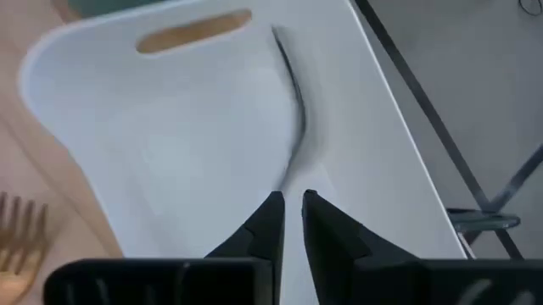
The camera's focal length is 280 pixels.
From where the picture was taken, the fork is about 5.8 inches away.
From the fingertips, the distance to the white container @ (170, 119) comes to 4.2 inches.
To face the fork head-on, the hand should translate 5.6 inches to the left and 1.5 inches down.
